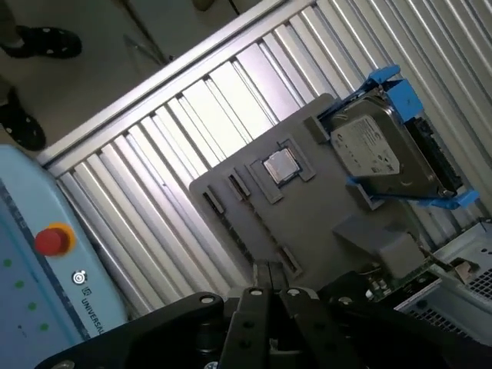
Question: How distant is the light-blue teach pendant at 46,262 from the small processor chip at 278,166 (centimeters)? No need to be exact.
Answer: Roughly 29 cm.

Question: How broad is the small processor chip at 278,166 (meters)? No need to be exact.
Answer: Roughly 0.03 m.

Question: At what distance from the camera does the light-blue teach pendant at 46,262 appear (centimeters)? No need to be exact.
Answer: Roughly 34 cm.

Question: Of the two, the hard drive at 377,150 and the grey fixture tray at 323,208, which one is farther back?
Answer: The grey fixture tray.

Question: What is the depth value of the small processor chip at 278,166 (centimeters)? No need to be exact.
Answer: Roughly 36 cm.

